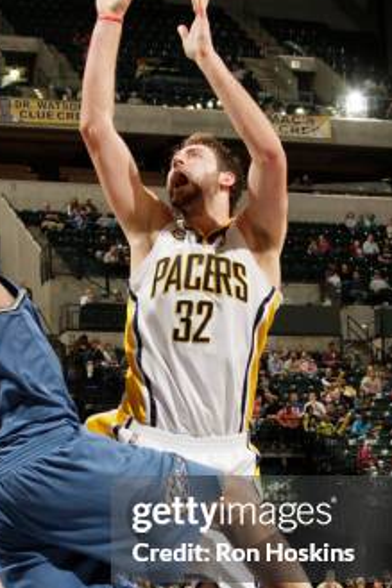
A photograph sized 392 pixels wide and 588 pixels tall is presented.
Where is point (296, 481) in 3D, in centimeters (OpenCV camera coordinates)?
(97, 181, 1456)

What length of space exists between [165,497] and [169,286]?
972 mm

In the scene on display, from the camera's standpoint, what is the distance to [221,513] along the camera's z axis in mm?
5087

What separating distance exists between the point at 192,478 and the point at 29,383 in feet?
2.04

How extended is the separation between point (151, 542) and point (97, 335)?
73.8 feet

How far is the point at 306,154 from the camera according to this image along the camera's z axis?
3570cm

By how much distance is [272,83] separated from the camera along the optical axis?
35538mm

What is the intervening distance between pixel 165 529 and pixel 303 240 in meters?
27.6

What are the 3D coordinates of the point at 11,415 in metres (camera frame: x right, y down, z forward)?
(-0.60, 0.40, 4.94)

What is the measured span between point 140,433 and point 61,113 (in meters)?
27.0

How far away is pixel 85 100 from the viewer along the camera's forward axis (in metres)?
5.55

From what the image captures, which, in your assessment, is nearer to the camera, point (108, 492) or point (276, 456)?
point (108, 492)

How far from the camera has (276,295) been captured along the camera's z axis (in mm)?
5765

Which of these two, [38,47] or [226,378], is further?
[38,47]

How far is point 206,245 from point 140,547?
4.26 ft

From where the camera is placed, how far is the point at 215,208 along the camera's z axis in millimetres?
5757

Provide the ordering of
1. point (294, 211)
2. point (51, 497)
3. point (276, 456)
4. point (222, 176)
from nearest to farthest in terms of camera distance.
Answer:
point (51, 497) < point (222, 176) < point (276, 456) < point (294, 211)

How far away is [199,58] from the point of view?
5.86 meters

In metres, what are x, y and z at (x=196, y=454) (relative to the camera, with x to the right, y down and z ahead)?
(0.00, 0.58, 5.43)

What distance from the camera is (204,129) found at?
3358cm

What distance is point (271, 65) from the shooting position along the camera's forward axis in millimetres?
36087

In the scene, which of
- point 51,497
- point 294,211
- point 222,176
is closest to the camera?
point 51,497
